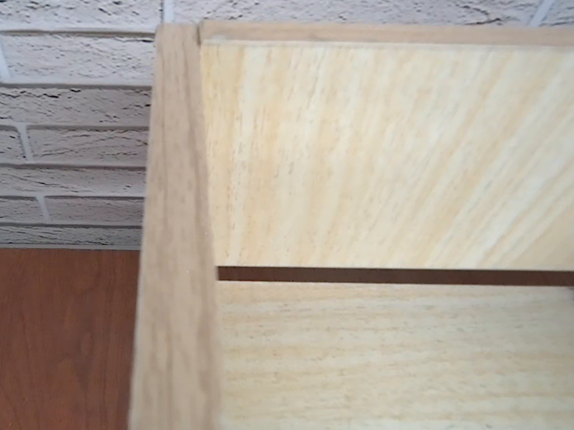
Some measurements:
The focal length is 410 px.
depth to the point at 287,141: 12.6 cm.
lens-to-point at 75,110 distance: 35.4 cm.
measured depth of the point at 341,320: 19.2 cm.
